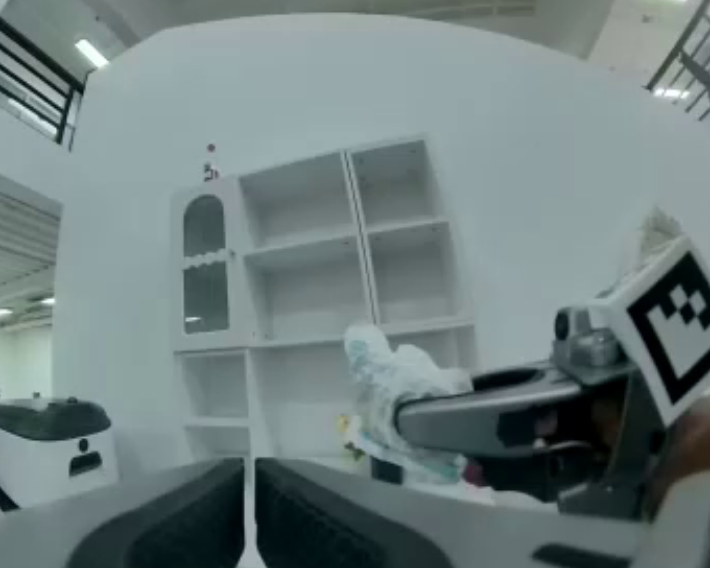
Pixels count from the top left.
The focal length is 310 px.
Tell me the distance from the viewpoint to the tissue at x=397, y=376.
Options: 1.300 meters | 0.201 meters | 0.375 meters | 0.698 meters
0.201 meters
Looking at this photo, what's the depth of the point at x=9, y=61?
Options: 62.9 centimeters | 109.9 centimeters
109.9 centimeters
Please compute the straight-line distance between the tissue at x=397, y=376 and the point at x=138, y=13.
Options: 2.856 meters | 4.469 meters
4.469 meters
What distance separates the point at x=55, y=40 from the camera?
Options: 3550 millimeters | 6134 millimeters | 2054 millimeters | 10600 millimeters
2054 millimeters
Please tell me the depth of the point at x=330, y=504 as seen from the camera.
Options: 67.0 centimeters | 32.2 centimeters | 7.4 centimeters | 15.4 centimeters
7.4 centimeters
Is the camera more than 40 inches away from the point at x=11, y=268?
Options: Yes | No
Yes
